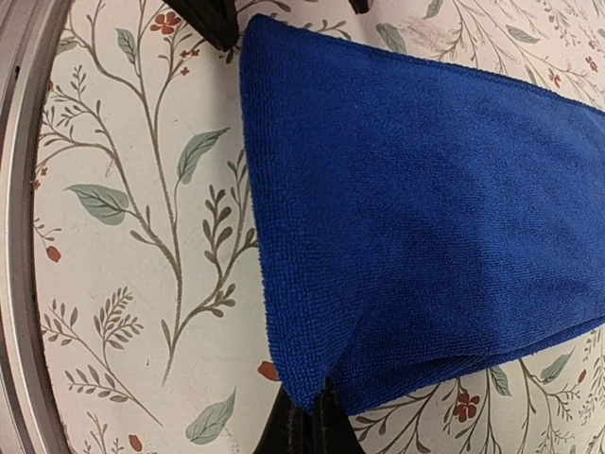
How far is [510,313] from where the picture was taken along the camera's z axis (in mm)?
116

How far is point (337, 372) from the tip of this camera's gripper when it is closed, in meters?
0.015

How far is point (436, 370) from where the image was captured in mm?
113

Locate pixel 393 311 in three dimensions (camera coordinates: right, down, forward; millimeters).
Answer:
(33, 32, 112)

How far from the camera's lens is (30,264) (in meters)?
0.106

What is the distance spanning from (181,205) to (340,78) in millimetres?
83

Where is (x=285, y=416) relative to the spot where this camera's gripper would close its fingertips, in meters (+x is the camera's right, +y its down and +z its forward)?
(-0.006, -0.006, -0.024)

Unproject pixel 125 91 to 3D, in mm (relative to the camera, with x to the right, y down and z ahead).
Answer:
(-81, -60, 122)

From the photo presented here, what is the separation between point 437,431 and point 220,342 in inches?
4.09

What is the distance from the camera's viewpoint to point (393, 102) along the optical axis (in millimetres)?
127

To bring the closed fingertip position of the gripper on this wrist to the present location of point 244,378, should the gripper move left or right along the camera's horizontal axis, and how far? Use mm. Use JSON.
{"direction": "left", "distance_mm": 24}

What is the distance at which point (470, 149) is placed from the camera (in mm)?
127

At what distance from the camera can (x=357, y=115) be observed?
0.122m

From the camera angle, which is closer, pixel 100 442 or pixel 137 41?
pixel 100 442

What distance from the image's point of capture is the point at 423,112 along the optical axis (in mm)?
128

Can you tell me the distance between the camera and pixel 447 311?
0.115 m

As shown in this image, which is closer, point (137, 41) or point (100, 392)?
point (100, 392)

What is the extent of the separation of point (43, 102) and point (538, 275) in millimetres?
253

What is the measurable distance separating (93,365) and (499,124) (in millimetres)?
213

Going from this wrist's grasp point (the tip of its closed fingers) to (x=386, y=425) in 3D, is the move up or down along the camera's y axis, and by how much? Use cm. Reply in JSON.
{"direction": "down", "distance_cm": 3.2}

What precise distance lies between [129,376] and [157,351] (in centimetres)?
1.8

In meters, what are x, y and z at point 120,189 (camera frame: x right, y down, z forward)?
(-0.075, -0.014, 0.116)

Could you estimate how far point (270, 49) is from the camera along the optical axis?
11.7 cm

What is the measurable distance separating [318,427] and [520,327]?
10.5 centimetres

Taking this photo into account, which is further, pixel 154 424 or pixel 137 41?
pixel 137 41
